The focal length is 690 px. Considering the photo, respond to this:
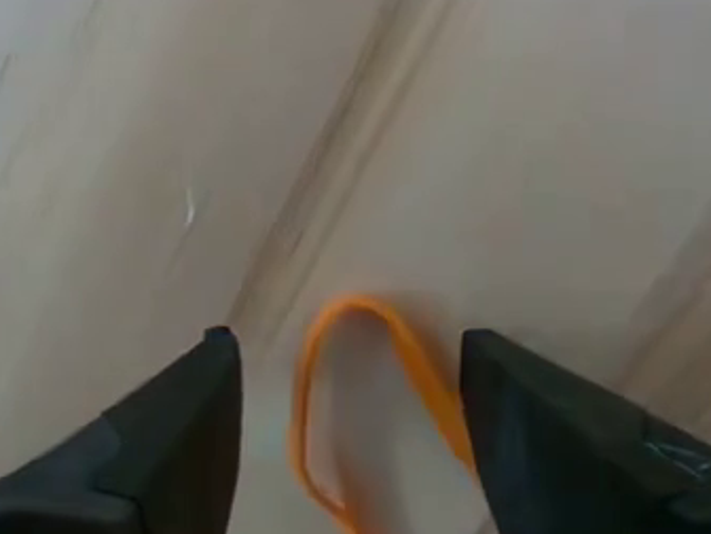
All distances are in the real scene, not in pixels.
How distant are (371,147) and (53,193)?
0.176ft

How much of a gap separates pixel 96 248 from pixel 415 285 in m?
0.054

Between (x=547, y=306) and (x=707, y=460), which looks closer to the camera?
(x=707, y=460)

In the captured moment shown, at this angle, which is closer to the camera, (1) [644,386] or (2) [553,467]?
(2) [553,467]

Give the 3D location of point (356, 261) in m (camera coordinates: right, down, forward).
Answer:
(0.000, -0.001, 0.111)

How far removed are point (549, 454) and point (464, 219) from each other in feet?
0.132

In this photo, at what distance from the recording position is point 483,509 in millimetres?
122

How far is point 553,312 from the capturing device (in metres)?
0.112

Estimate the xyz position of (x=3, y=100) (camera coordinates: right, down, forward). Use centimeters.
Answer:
(-5.8, -2.7, 10.7)

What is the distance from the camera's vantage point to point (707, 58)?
10.0cm

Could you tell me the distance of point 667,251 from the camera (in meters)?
0.108

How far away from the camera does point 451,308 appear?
112mm

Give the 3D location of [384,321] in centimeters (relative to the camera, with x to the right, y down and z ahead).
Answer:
(0.4, 0.9, 11.3)

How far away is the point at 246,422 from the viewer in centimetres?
12.0

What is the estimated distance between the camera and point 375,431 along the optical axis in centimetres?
11.9

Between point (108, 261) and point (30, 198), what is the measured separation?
1.7 centimetres

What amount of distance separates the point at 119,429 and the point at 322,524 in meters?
0.064

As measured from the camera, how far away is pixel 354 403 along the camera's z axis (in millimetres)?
118

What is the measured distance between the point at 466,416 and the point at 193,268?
49 mm

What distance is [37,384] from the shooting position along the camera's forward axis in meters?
0.121

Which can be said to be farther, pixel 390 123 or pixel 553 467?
pixel 390 123
